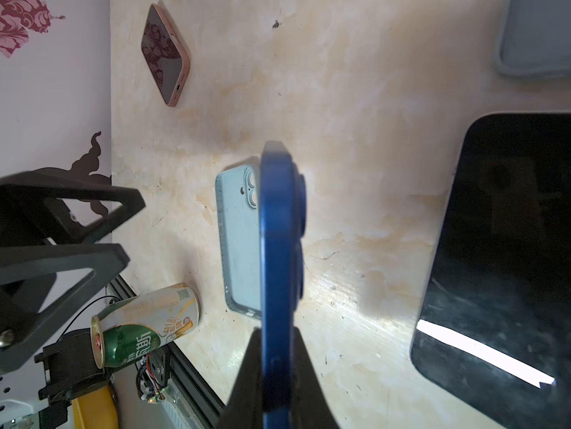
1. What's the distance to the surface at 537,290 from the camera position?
11.9 cm
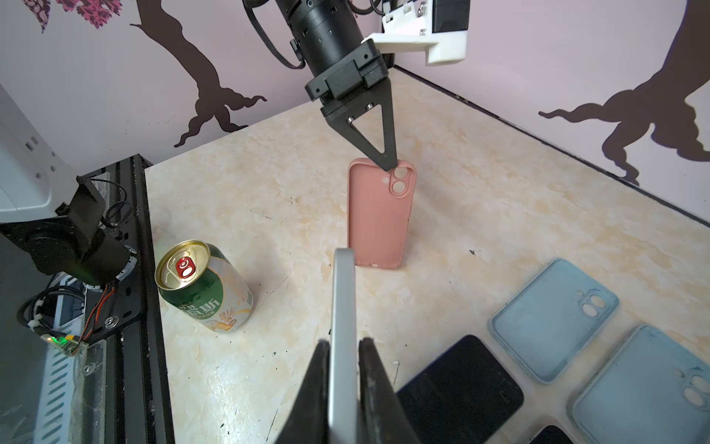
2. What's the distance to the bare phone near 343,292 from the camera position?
8.3 cm
